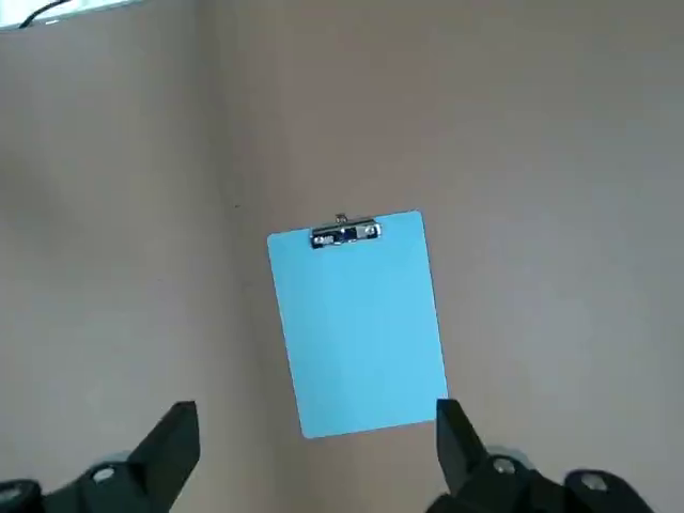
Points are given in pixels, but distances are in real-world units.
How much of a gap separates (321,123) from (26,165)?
0.43 meters

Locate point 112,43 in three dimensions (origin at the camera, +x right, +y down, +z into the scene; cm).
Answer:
(-32.3, -30.1, 57.4)

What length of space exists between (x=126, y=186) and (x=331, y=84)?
1.070 ft

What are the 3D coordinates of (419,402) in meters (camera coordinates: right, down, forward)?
(0.113, 0.214, 0.612)

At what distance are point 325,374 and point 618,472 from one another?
1.497ft

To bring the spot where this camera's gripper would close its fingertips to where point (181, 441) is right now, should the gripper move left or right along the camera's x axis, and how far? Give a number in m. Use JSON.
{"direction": "left", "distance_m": 0.041}

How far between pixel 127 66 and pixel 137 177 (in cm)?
15.5

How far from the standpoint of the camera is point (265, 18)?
0.57 m

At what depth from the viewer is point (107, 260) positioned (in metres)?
0.60

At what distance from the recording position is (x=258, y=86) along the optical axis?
1.892 feet

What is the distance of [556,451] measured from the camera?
606mm

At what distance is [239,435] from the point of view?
2.009 feet

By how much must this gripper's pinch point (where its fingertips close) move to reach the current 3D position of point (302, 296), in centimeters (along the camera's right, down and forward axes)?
(-5.0, 0.1, 44.6)

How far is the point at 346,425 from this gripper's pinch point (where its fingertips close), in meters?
0.50

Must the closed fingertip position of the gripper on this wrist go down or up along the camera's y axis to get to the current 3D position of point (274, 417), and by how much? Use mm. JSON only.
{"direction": "down", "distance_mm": 181}

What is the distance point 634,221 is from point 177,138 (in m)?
0.66

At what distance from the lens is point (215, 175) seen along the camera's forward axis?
0.59 meters

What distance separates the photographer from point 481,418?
606 mm

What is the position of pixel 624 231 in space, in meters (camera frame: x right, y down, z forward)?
(0.397, -0.038, 0.580)

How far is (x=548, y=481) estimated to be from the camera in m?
0.10

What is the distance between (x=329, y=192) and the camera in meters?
0.59

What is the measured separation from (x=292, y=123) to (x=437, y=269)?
29.2 cm
